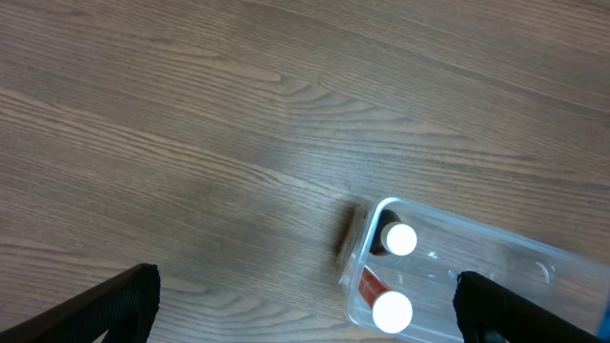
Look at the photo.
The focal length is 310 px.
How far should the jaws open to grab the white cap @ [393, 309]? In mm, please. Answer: Roughly 34 mm.
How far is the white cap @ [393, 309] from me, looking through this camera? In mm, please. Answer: 263 mm, roughly.
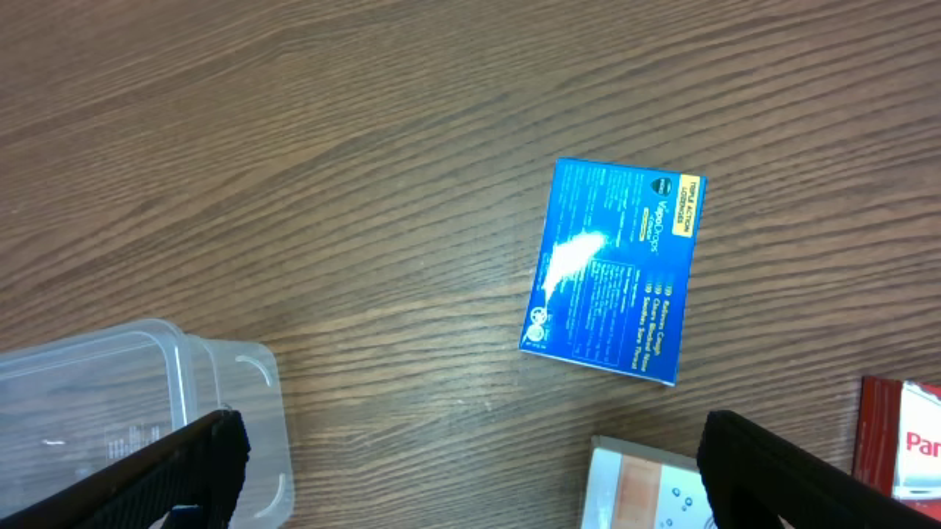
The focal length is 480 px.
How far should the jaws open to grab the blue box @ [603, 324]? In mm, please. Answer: Roughly 78 mm.
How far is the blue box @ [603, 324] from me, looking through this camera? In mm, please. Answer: 257 mm, roughly.
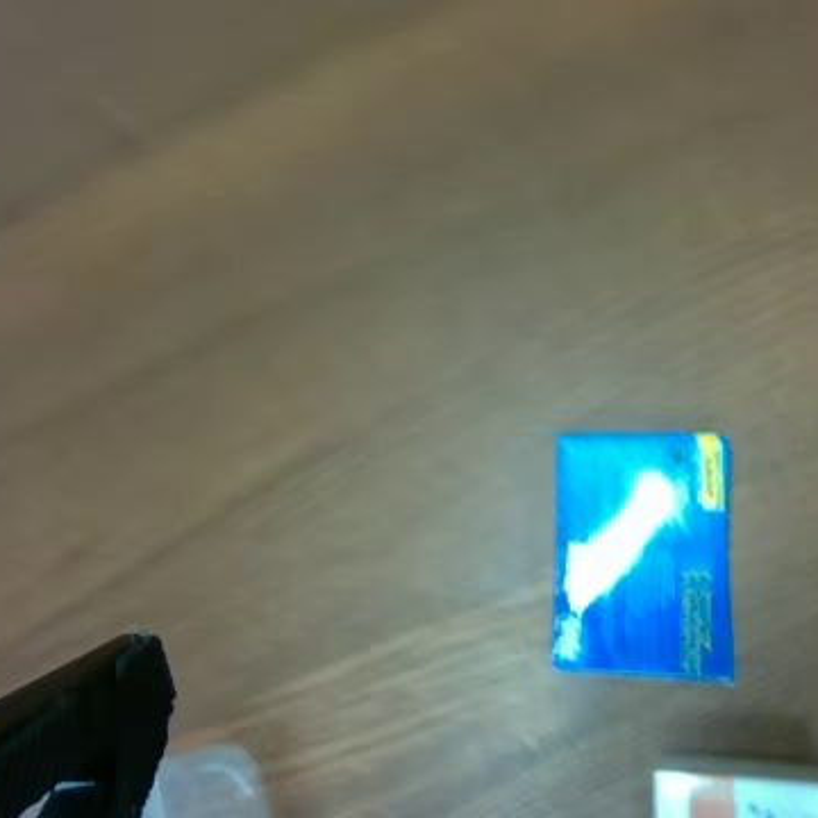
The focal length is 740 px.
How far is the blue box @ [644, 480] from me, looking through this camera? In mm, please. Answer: 359 mm, roughly.
